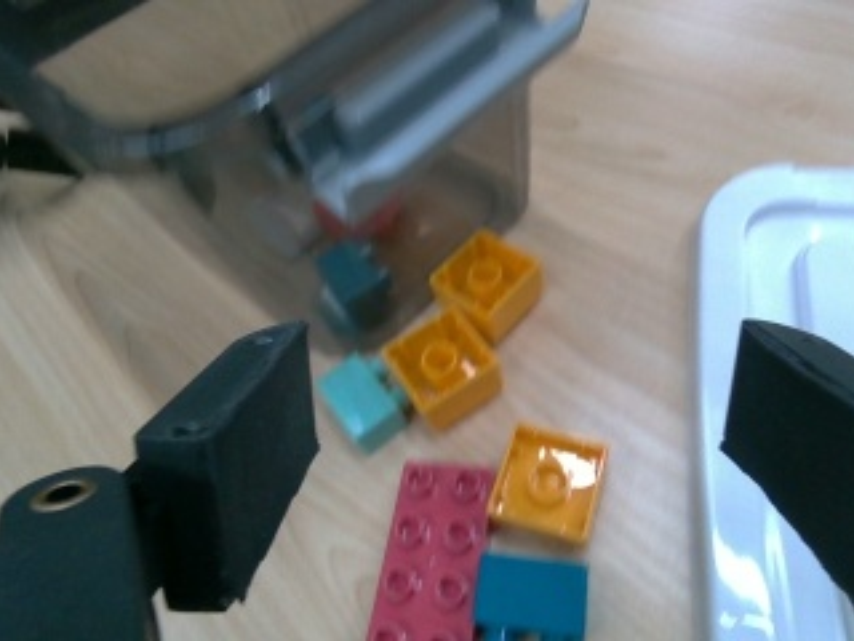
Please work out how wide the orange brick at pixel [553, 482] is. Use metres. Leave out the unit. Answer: 0.032
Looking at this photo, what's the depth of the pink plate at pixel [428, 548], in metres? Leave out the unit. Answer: 0.180
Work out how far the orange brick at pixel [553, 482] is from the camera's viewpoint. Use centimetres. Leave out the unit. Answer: 18.7
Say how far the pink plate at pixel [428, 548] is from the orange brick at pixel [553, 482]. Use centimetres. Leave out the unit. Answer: 4.5
